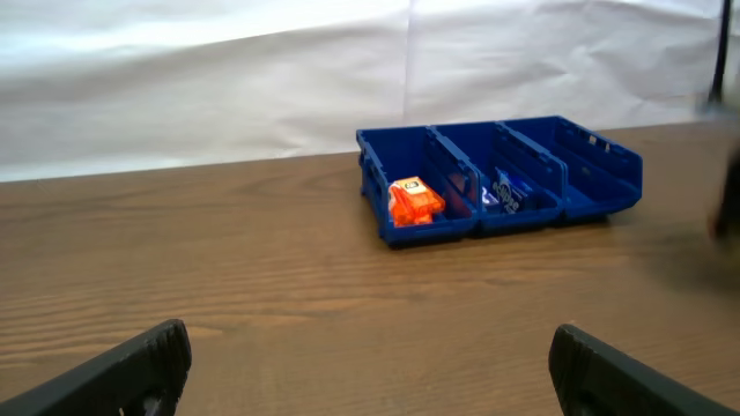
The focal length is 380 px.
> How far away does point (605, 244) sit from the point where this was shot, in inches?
Maybe 16.0 in.
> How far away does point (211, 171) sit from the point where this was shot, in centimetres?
Maybe 56.6 cm.
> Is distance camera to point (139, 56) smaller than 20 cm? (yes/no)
No.
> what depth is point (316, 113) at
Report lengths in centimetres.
It's about 57.2 cm away.
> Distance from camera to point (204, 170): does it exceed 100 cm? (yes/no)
No.
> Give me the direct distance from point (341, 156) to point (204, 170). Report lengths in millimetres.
Roughly 214 mm in a straight line.
